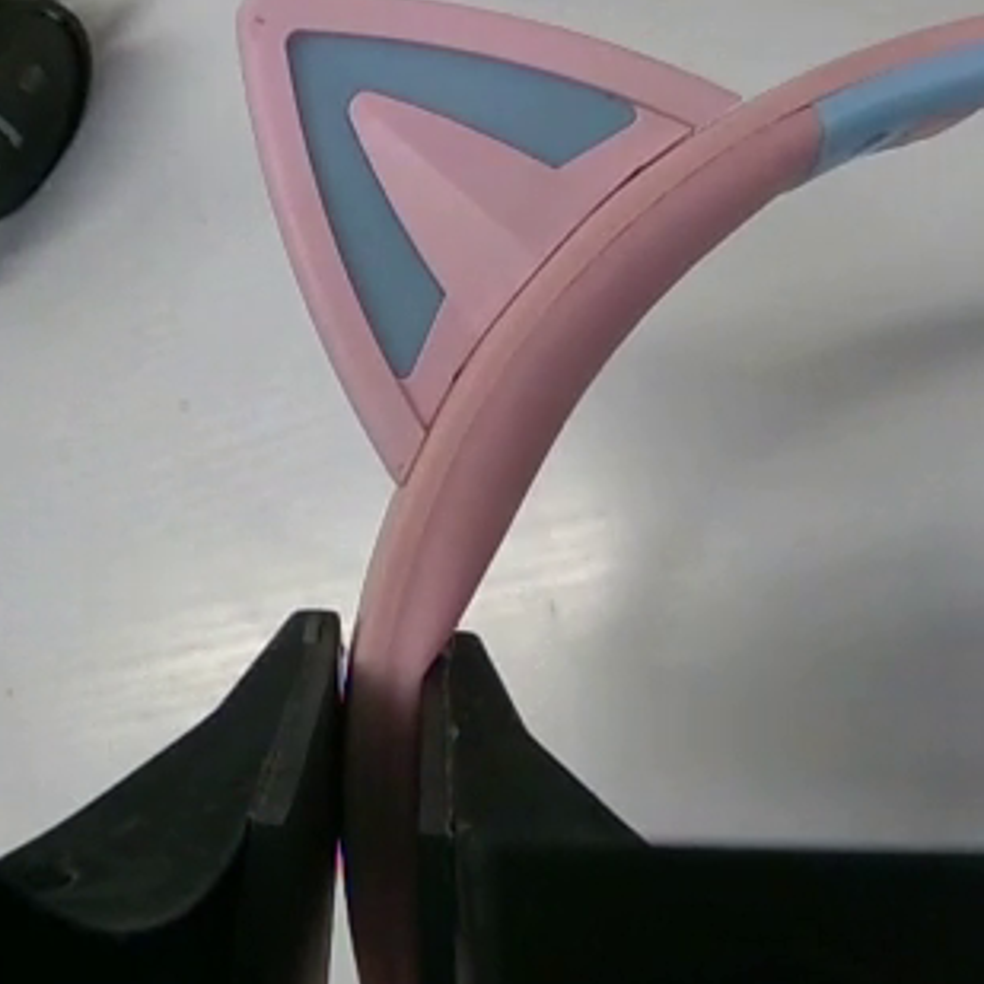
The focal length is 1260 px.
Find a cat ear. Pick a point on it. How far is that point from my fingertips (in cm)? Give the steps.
Where the fingertips would meet: at (385, 648), depth ~ 14.9 cm
Cat ear: at (441, 138), depth ~ 13.5 cm
Ahead = object depth - fingertip depth = 13.5 - 14.9 = -1.4 cm
Right of the fingertips ~ 0.7 cm
Down from the fingertips ~ -5.7 cm
Total distance = sqrt(ahead**2 + right**2 + down**2) = sqrt((-1.4)**2 + 0.7**2 + (-5.7)**2) = 5.9 cm
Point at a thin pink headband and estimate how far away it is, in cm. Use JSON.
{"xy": [552, 256], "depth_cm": 13.2}
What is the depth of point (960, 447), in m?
0.286
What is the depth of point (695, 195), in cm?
13.1
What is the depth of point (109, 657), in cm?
32.8
